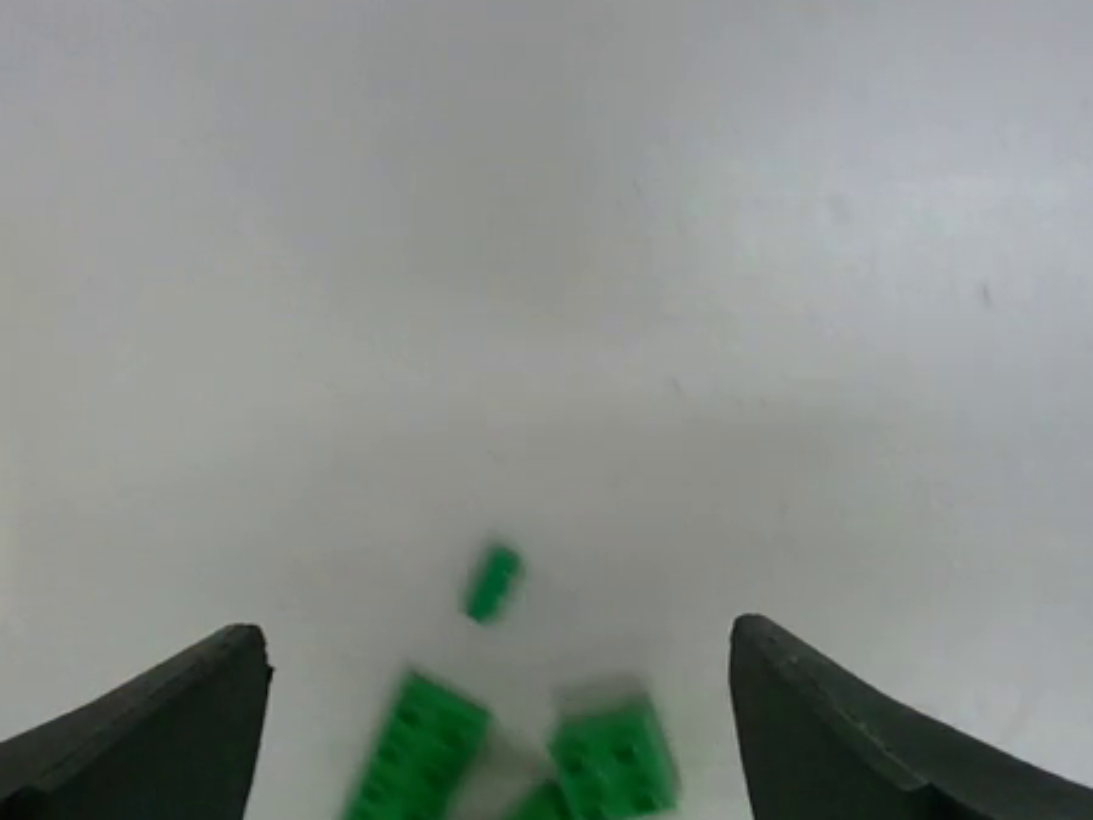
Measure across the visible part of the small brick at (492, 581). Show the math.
Actual size ~ 2.5 cm
Opposite edges: (474, 618), (510, 546)
Size in pixels = sqrt((510 - 474)**2 + (618 - 546)**2) = 80 px
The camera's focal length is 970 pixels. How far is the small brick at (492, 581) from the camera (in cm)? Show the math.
Depth = focal length * actual size / size in pixels = 970 * 2.5 / 80 = 30.3 cm
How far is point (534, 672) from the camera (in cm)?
30.8
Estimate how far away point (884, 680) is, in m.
0.283
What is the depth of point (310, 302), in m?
0.303
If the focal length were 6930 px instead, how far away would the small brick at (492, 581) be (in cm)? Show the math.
Depth = focal length * actual size / size in pixels = 6930 * 2.5 / 80 = 216.6 cm
